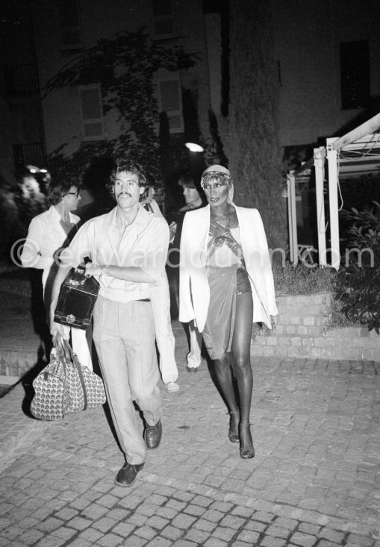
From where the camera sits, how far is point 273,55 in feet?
26.9

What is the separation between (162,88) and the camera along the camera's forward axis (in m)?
17.7

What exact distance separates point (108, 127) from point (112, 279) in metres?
16.2

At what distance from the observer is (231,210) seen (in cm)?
380

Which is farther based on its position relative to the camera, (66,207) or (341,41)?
(341,41)

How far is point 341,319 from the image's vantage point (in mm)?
5737

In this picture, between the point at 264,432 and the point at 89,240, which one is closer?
the point at 89,240

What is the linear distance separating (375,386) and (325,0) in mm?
16052

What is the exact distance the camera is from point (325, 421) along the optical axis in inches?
160

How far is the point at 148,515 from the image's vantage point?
2924 millimetres

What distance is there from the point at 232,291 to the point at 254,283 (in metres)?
0.21

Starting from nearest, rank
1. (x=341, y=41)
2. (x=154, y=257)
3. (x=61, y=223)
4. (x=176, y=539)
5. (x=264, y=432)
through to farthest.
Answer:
(x=176, y=539)
(x=154, y=257)
(x=264, y=432)
(x=61, y=223)
(x=341, y=41)

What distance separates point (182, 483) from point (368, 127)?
514cm

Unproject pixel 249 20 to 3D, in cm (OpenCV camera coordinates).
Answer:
(99, -421, 793)

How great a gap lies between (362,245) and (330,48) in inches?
499

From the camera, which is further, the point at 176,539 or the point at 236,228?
the point at 236,228

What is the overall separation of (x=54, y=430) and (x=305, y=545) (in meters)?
2.47

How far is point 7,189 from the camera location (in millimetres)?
20909

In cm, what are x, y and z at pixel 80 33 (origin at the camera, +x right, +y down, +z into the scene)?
(-422, -924, 1838)

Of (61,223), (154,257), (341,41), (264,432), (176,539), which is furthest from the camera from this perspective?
(341,41)

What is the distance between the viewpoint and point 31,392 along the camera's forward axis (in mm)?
5018

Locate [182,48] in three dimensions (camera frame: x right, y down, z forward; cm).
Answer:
(-27, -818, 1737)

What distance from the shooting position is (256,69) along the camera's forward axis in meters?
8.04
